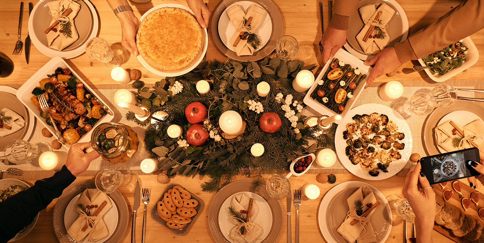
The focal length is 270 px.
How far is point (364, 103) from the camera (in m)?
0.977
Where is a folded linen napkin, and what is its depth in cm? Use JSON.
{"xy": [239, 24], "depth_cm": 95.6}
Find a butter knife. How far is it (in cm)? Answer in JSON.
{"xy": [28, 36], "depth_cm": 101.7}
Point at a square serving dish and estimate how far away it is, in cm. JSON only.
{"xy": [34, 82], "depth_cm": 92.2}
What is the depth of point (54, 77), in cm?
93.4
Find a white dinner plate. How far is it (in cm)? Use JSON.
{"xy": [392, 164], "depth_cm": 92.6}
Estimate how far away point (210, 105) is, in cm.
90.1
